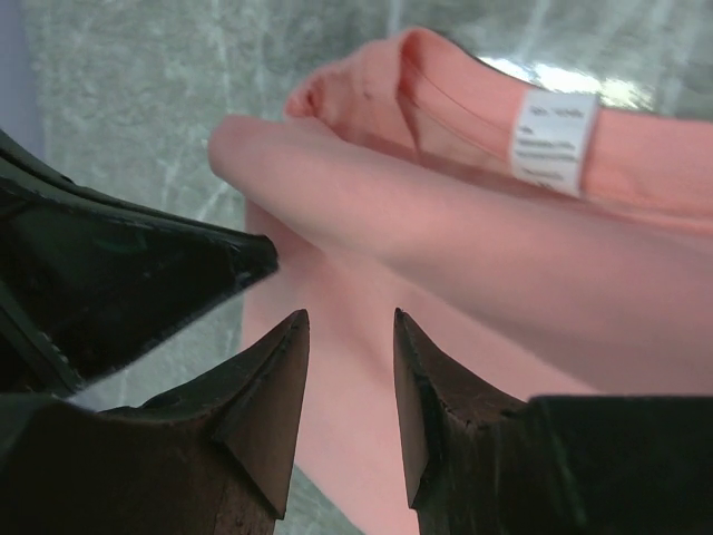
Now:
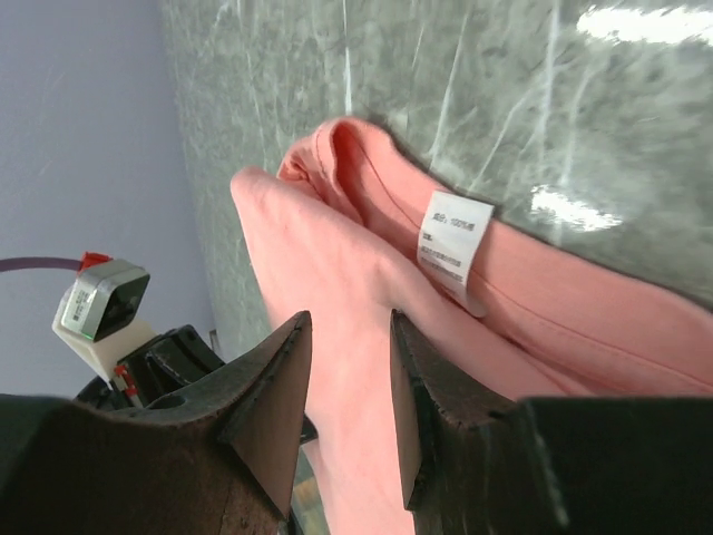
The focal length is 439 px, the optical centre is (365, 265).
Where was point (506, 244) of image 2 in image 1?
[616, 125]
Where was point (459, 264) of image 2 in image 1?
[569, 146]
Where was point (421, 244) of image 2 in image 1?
[519, 139]
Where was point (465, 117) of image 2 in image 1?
[564, 17]
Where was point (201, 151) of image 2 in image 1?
[88, 122]
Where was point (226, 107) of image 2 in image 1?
[157, 59]
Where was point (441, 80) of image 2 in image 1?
out of view
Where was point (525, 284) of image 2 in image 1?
[640, 155]
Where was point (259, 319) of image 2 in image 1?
hidden
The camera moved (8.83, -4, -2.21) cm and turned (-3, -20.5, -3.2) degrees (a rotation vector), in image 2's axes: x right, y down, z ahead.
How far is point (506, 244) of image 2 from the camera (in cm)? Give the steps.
Match in image 1: (616, 125)
Lens distortion: small
Corrected for the turn = (616, 125) rotated by (3, 20.5, 3.2) degrees = (917, 67)
Disparity in x = 917 − 506 = 411 px
Pixels from centre = 917 − 365 = 552 px
Depth = (focal length × move right − pixels from centre × move ahead) ÷ disparity = (439 × 8.83 − 552 × (-2.21)) ÷ 411 = (3876.37 − (-1219.92)) ÷ 411 = 5096.29 ÷ 411 = 12.4 cm
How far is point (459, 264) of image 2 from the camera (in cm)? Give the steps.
Match in image 1: (569, 146)
Lens distortion: small
Corrected for the turn = (569, 146) rotated by (3, 20.5, 3.2) degrees = (828, 101)
Disparity in x = 828 − 459 = 369 px
Pixels from centre = 828 − 365 = 463 px
Depth = (focal length × move right − pixels from centre × move ahead) ÷ disparity = (439 × 8.83 − 463 × (-2.21)) ÷ 369 = (3876.37 − (-1023.23)) ÷ 369 = 4899.6 ÷ 369 = 13.3 cm
